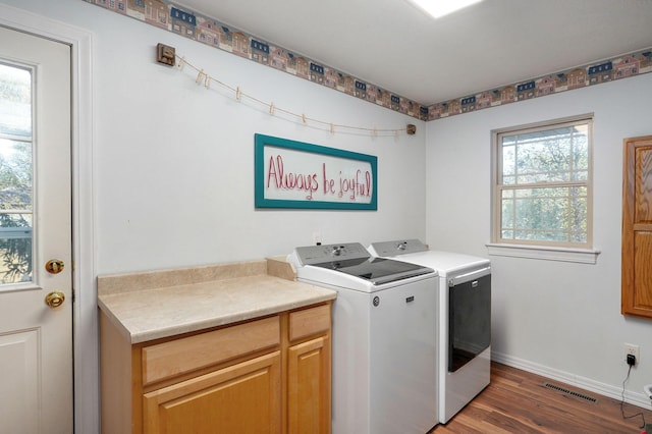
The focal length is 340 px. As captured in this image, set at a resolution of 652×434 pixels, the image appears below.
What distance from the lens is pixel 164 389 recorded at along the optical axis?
3.93ft

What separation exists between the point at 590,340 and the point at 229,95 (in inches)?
119

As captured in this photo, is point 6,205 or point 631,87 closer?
point 6,205

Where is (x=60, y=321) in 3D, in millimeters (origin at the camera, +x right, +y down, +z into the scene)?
(-1165, 458, 1503)

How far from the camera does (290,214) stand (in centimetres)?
234

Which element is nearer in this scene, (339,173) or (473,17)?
(473,17)

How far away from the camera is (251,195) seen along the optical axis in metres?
2.13

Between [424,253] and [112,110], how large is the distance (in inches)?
91.2

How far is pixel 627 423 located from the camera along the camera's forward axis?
2.09m

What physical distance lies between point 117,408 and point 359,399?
1.05 metres

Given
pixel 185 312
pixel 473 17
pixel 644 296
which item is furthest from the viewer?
pixel 644 296

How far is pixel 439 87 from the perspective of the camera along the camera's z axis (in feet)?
9.62

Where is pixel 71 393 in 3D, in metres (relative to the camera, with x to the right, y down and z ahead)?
(-1.14, 0.79, 1.53)

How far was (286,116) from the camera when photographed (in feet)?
7.57

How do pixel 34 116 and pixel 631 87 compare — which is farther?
pixel 631 87

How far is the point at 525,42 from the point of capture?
214 centimetres

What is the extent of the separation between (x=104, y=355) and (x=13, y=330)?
351mm

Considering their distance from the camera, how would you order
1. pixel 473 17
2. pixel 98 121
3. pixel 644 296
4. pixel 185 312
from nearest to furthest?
1. pixel 185 312
2. pixel 98 121
3. pixel 473 17
4. pixel 644 296

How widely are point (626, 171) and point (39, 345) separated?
11.1 feet

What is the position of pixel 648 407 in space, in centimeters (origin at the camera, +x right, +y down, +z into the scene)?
(212, 125, 225)

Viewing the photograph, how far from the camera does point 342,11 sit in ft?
6.06

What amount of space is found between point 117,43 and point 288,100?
3.32 ft

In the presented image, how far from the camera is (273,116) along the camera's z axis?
7.34 feet
